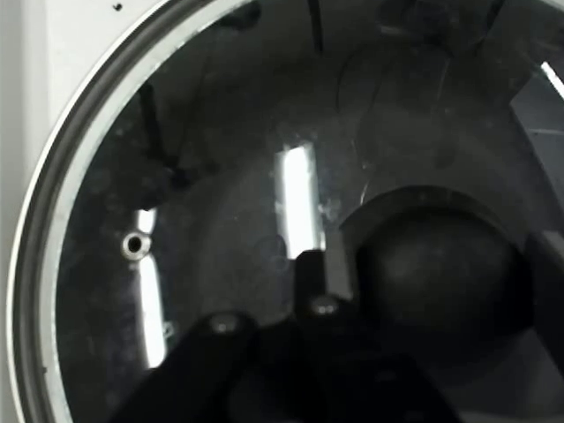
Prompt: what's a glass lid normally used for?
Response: covering a pot or pan

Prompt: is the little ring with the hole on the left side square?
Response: No, it's round.

Prompt: depth of pixel (466,295)
Response: 15.5 centimeters.

Prompt: Give the depth of the lid @ (406,93) relative to the camera.
Response: 21.7 centimeters.

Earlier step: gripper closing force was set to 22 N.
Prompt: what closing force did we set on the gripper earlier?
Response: It was set to 22 N.

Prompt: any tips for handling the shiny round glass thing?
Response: Grip it gently and don't knock it, since glass can chip or crack.

Prompt: Can you tell how far pixel (210,154) is from the camera?
Response: 22.1 centimeters.

